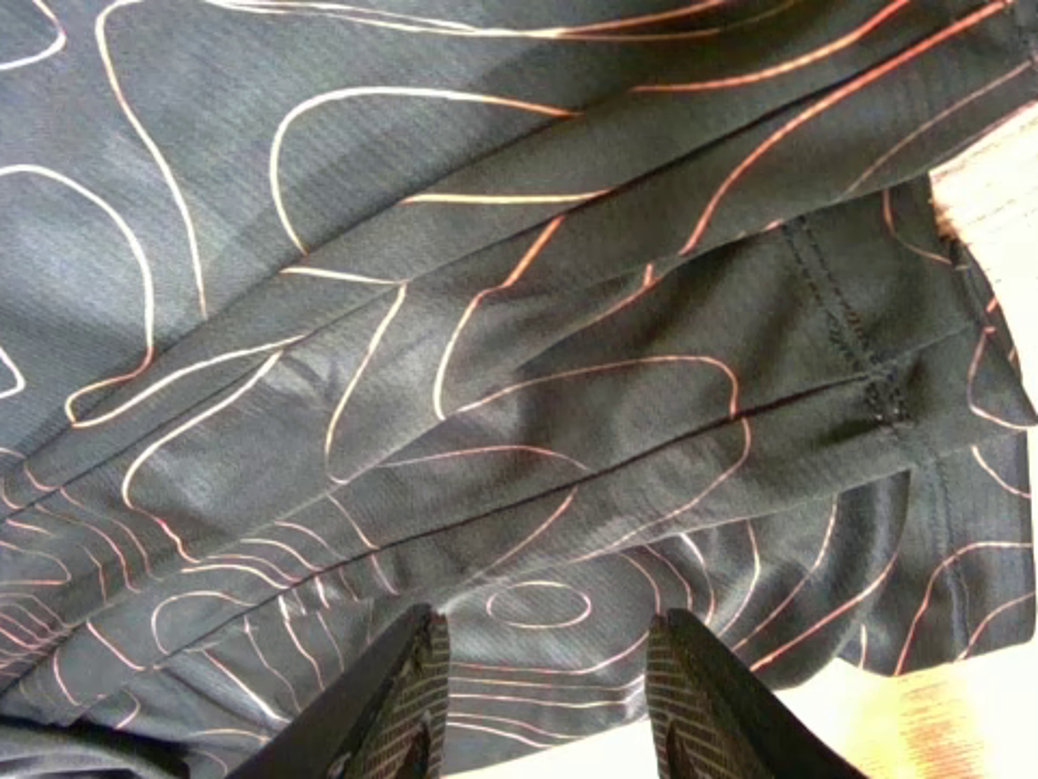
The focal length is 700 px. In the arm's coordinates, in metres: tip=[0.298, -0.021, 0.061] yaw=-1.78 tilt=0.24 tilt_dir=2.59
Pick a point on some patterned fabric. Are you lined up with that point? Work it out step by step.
Patterned fabric: pixel (453, 304)
Where the gripper would land: (570, 379)
Error right in the picture ≈ -0.022 m
Error up in the picture ≈ 0.016 m
Picture right, in the arm's axes = (cos(yaw), sin(yaw)) = (cos(-1.78), sin(-1.78)) = (-0.208, -0.978)
Picture up, in the arm's axes = (-sin(yaw), cos(yaw)) = (0.978, -0.208)
Move = error right * picture right + error up * picture up = -0.022 * (-0.208, -0.978) + 0.016 * (0.978, -0.208) = (0.020, 0.018) m
Target = tip + move = (0.298, -0.021) + (0.020, 0.018) = (0.318, -0.003) m
Length of the move = sqrt(0.020^2 + 0.018^2) = 0.027 m
Lined up (within 0.02 m)? 0.027 >= 0.02, so no
